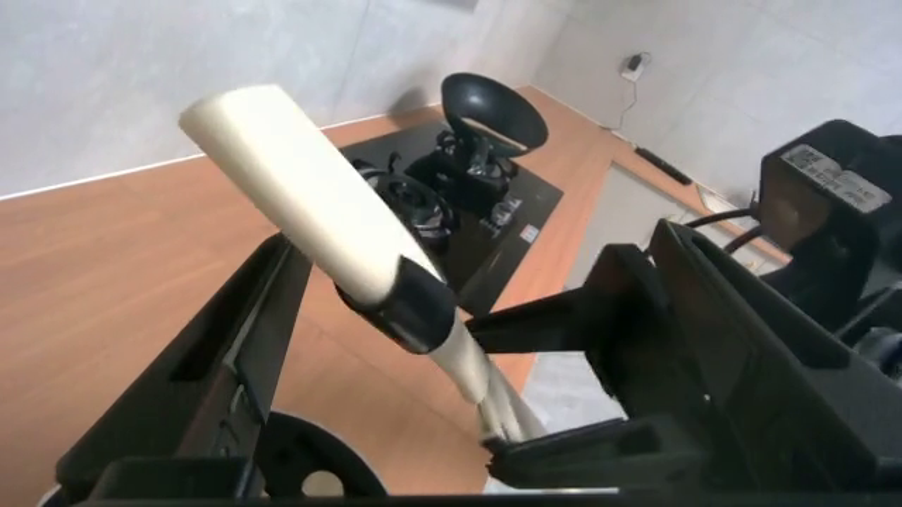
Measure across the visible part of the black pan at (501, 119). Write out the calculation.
Actual size ≈ 28.5 cm
Opposite edges: (441, 87), (544, 142)
Size in the image = √((544 - 441)² + (142 - 87)²) = 117 px
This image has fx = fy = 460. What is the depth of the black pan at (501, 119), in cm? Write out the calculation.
Distance from the camera = focal length · actual size / size in the image = 460 · 28.5 / 117 = 112.1 cm
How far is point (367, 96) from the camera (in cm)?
98.2
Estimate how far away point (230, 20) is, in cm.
59.2
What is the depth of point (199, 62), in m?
0.598
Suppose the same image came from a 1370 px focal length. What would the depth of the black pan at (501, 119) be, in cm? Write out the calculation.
Distance from the camera = focal length · actual size / size in the image = 1370 · 28.5 / 117 = 333.7 cm
